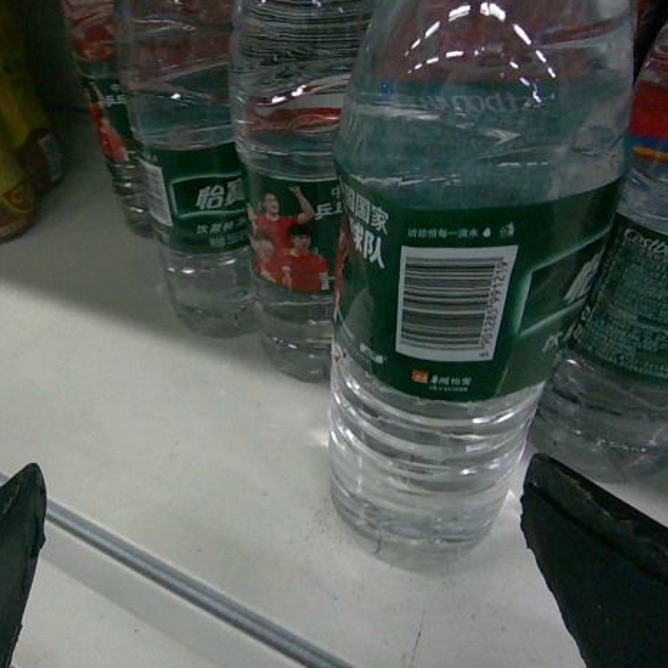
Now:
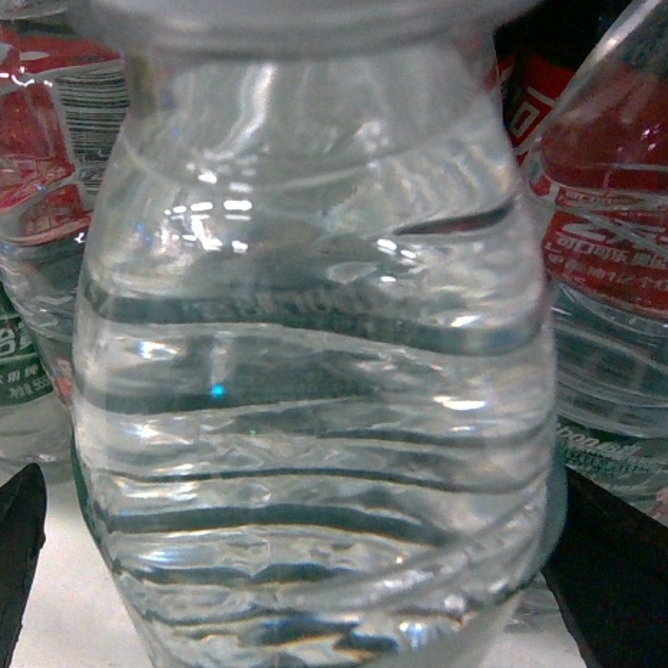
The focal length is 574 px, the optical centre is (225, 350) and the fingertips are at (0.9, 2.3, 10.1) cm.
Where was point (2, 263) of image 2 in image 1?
[239, 118]
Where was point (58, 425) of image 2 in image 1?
[237, 278]
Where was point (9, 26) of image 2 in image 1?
out of view
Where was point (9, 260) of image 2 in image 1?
[248, 113]
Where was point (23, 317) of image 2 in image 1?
[244, 163]
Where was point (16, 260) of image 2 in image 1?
[254, 112]
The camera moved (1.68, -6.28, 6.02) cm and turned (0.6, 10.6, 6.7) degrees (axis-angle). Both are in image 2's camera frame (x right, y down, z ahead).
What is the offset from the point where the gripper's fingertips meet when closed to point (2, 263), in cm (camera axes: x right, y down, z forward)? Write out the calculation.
Match in image 1: (239, 118)
Lens distortion: small
With the camera's turn undone = (239, 118) rotated by (-0.6, -10.6, -6.7) degrees = (105, 127)
Parallax in y = 127 − 263 = -136 px
Pixels from centre = 127 − 350 = -223 px
Depth = (focal length × move down − pixels from centre × move ahead) / parallax = (574 × (-6.28) − (-223) × 6.02) / (-136) = (-3604.72 − (-1342.46)) / (-136) = -2262.26 / (-136) = 16.6 cm
Right of the camera = (x − centre x) × depth / focal length = (2 − 225) × 16.6 / 574 = -6.4 cm
Down from the camera = (y − centre y) × depth / focal length = (263 − 350) × 16.6 / 574 = -2.5 cm
From the fingertips = (right, down, depth) − fingertips = (-6.4, -2.5, 16.6) − (0.9, 2.3, 10.1) = (-7.3, -4.8, 6.5) cm
Would the fingertips close on that exact spot? no
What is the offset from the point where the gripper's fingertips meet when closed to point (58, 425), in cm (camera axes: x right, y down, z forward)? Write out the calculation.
Match in image 1: (237, 278)
Lens distortion: small
With the camera's turn undone = (237, 278) rotated by (-0.6, -10.6, -6.7) degrees = (122, 288)
Parallax in y = 288 − 425 = -137 px
Pixels from centre = 288 − 350 = -62 px
Depth = (focal length × move down − pixels from centre × move ahead) / parallax = (574 × (-6.28) − (-62) × 6.02) / (-137) = (-3604.72 − (-373.24)) / (-137) = -3231.48 / (-137) = 23.6 cm
Right of the camera = (x − centre x) × depth / focal length = (58 − 225) × 23.6 / 574 = -6.9 cm
Down from the camera = (y − centre y) × depth / focal length = (425 − 350) × 23.6 / 574 = 3.1 cm
From the fingertips = (right, down, depth) − fingertips = (-6.9, 3.1, 23.6) − (0.9, 2.3, 10.1) = (-7.8, 0.8, 13.5) cm
Would the fingertips close on that exact spot? no
